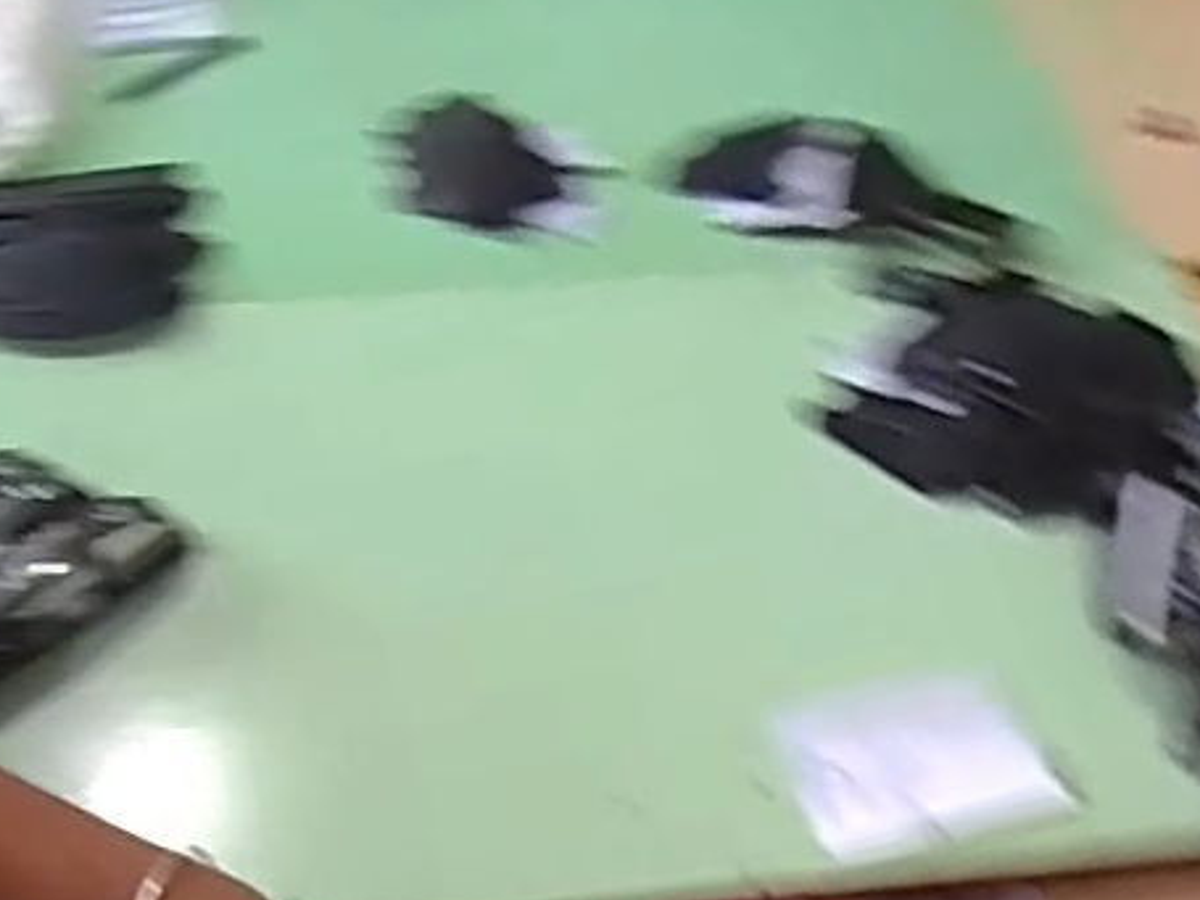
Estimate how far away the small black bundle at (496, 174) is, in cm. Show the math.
Edge pixels: (381, 135), (594, 214)
Actual span ≈ 18.3 cm
Span in the image = sqrt((594 - 381)^2 + (214 - 135)^2) = 227 px
Focal length ≈ 1530 px
Depth = focal length * actual span / span in the image = 1530 * 18.3 / 227 = 123.3 cm
